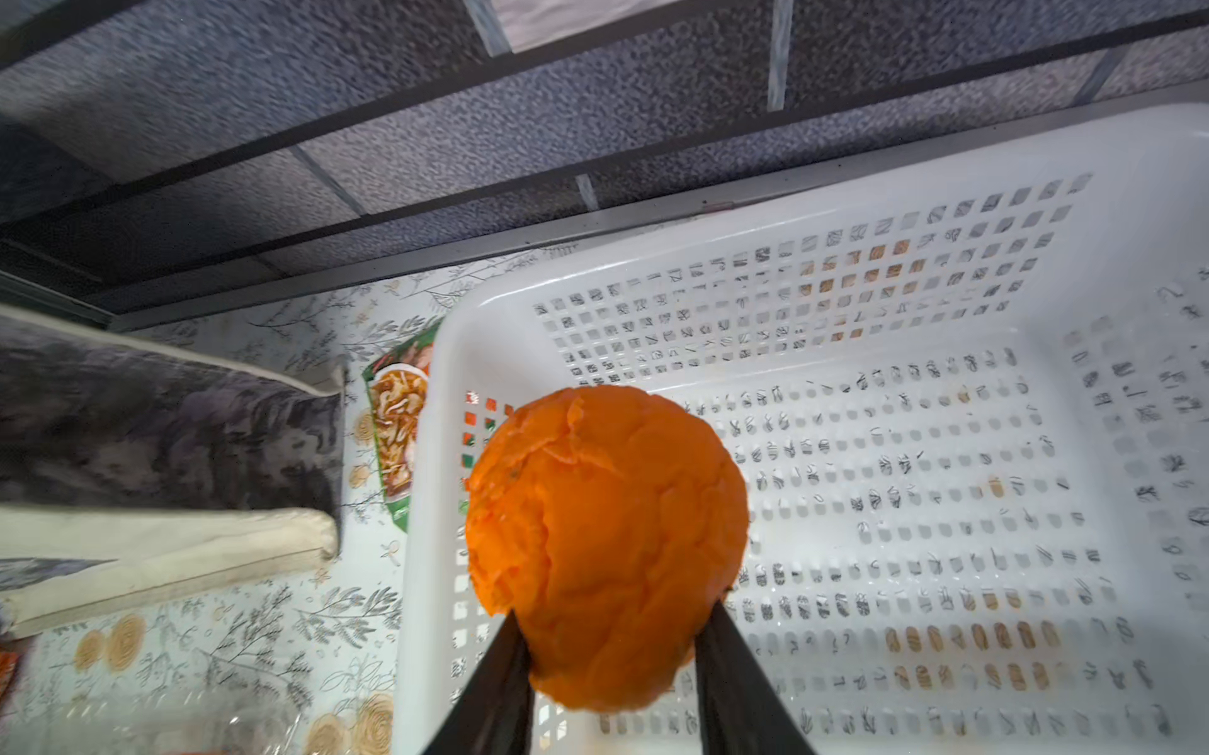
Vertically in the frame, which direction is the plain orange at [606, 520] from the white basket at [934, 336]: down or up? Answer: down
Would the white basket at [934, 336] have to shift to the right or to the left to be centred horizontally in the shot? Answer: left
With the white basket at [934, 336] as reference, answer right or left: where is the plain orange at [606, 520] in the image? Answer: left
